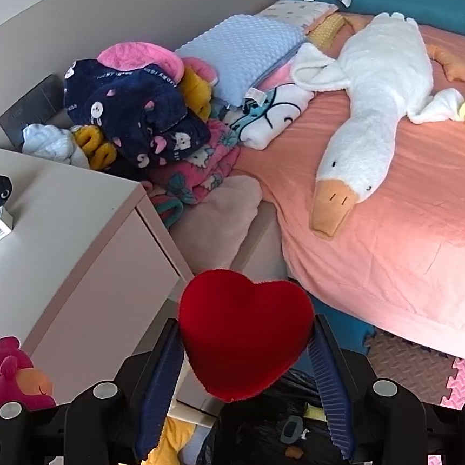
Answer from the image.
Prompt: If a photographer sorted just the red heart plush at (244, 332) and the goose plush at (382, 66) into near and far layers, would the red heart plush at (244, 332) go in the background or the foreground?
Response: the foreground

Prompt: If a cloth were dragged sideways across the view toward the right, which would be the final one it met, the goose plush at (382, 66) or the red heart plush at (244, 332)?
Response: the goose plush

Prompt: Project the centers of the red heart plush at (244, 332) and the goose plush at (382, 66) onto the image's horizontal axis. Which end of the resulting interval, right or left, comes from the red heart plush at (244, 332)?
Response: left

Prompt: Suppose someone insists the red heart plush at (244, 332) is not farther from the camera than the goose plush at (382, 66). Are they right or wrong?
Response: right

